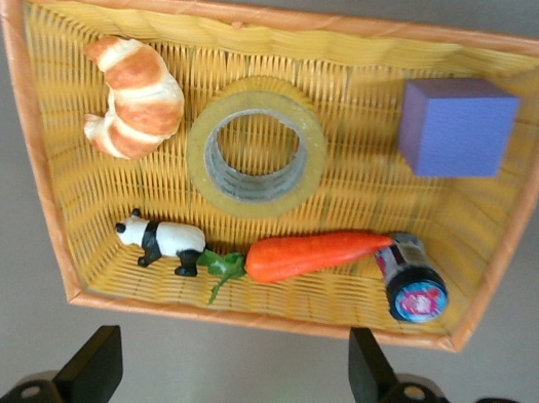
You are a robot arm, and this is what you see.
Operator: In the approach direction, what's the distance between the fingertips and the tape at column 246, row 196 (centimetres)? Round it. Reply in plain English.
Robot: The gripper's remaining advance to be level with the tape at column 246, row 196 is 19 cm.
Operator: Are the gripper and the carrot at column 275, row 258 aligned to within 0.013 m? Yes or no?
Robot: No.
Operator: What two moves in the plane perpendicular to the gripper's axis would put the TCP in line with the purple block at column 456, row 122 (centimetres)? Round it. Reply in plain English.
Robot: To line the gripper up with the purple block at column 456, row 122 in its own frame, it should move 15 cm to the right and 11 cm up.
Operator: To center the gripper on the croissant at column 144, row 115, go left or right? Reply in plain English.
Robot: The croissant at column 144, row 115 lies to the gripper's left.
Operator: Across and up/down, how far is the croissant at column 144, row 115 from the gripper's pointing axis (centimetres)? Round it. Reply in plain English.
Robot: To center the croissant at column 144, row 115 on the tool axis, the gripper moves 8 cm to the left and 12 cm up.
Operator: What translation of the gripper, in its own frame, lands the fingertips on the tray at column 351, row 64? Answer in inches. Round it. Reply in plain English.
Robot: The hand-frame displacement from the fingertips to the tray at column 351, row 64 is 3 in to the right, 6 in up and 7 in forward.
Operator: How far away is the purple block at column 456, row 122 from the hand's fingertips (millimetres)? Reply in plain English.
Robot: The purple block at column 456, row 122 lies roughly 221 mm from the fingertips.
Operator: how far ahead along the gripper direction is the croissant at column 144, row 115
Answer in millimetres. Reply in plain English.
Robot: Ignoring sideways offset, the croissant at column 144, row 115 is ahead of the fingertips along the gripper's pointing direction by 150 mm.
